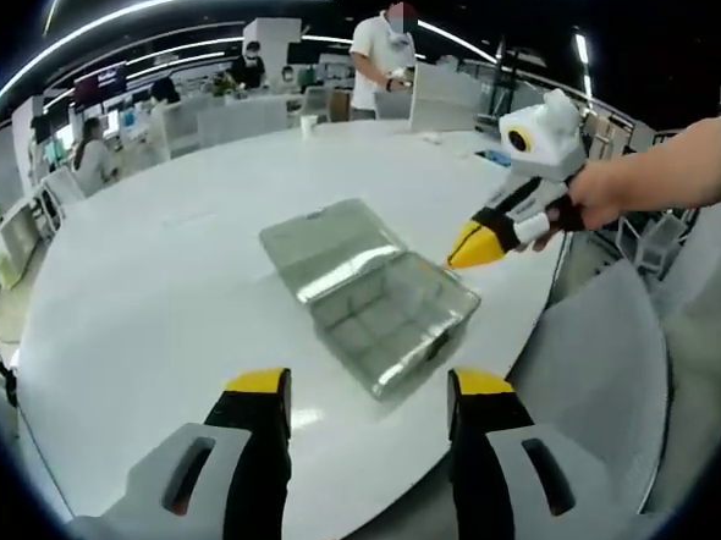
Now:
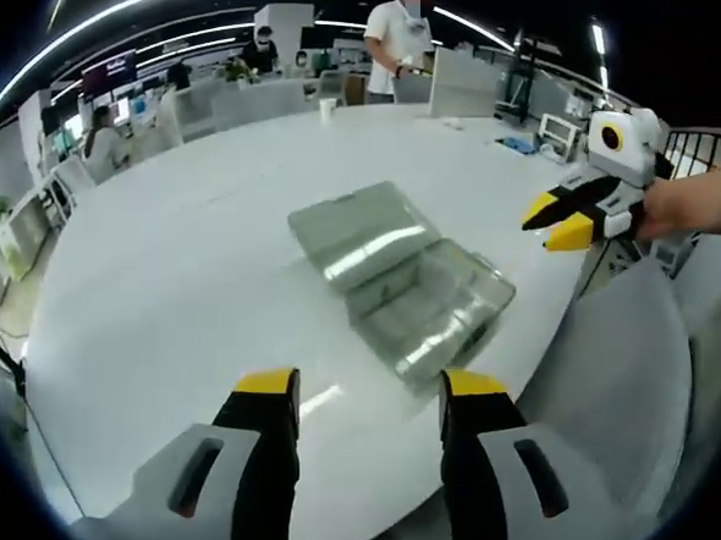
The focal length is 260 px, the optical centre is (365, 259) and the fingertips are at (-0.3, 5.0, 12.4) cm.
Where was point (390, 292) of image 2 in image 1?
[355, 305]
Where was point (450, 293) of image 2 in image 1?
[414, 305]
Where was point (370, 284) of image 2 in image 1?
[336, 296]
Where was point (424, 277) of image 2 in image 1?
[389, 290]
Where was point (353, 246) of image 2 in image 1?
[321, 260]
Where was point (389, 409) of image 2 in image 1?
[357, 416]
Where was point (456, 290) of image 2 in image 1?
[420, 301]
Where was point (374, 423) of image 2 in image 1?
[341, 428]
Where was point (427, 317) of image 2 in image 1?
[391, 327]
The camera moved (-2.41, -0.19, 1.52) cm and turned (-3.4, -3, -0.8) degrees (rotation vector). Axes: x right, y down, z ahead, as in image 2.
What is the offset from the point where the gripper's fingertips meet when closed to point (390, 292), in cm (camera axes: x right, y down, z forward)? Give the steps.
Match in image 1: (355, 305)
Lens distortion: small
With the camera's turn undone = (355, 305) rotated by (3.4, 3, 0.8) degrees = (368, 289)
Disparity in x = 368 - 390 = -22 px
Pixels from centre = 368 - 365 = 3 px
Depth = (focal length · move right - pixels from centre · move ahead) / disparity = (260 · (-2.41) - 3 · 1.52) / (-22) = (-626.6 - 4.56) / (-22) = -631.16 / (-22) = 28.7 cm
Right of the camera = (x - centre x) · depth / focal length = (390 - 365) · 28.7 / 260 = 2.8 cm
Down from the camera = (y - centre y) · depth / focal length = (292 - 259) · 28.7 / 260 = 3.6 cm
Offset = (right, down, depth) - fingertips = (2.8, 3.6, 28.7) - (-0.3, 5.0, 12.4) = (3.1, -1.4, 16.3) cm
Between the fingers? no
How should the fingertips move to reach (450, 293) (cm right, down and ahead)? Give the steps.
Match in image 1: (414, 305)
Lens distortion: too large to triangulate
Depth by eye ≈ 31.4 cm
Right of the camera ≈ 10.7 cm
Down from the camera ≈ 4.4 cm
Offset = (right, down, depth) - fingertips = (10.7, 4.4, 31.4) - (-0.3, 5.0, 12.4) = (11.0, -0.6, 19.0) cm
Between the fingers? no
